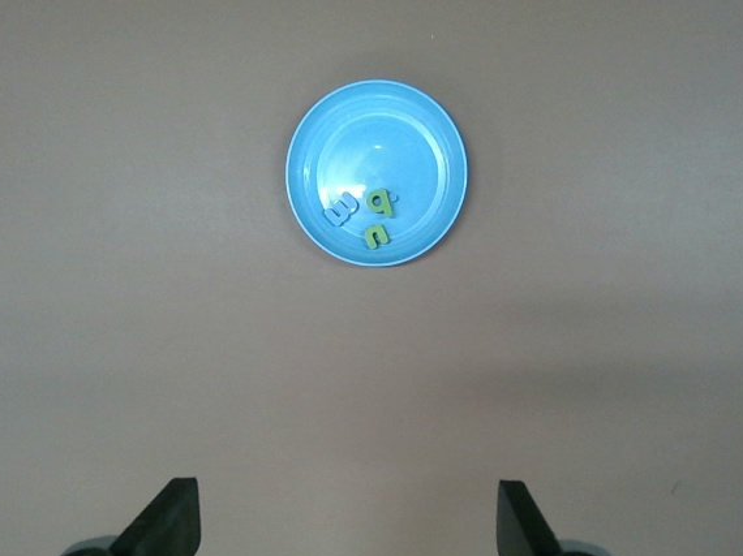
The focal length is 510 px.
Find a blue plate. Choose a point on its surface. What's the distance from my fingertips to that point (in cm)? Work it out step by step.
Where the fingertips would meet: pixel (347, 508), depth ≈ 16.4 cm
Blue plate: pixel (377, 136), depth ≈ 56.3 cm
Forward = object depth - fingertip depth = 56.3 - 16.4 = 39.9 cm
Right of the fingertips ≈ 0.8 cm
Down from the fingertips ≈ -26.6 cm
Distance = √(forward² + right² + down²) = √(39.9² + 0.8² + (-26.6)²) = 48.0 cm
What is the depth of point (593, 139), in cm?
55.6
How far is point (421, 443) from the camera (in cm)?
62.1
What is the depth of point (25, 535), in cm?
67.0
